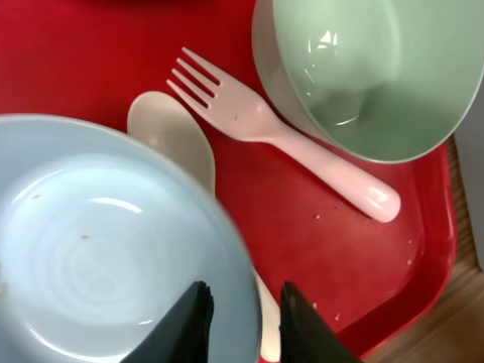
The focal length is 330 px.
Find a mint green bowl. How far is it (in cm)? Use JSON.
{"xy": [370, 65], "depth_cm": 18.4}
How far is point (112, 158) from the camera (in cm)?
11.5
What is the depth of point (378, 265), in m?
0.21
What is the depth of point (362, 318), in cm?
21.1
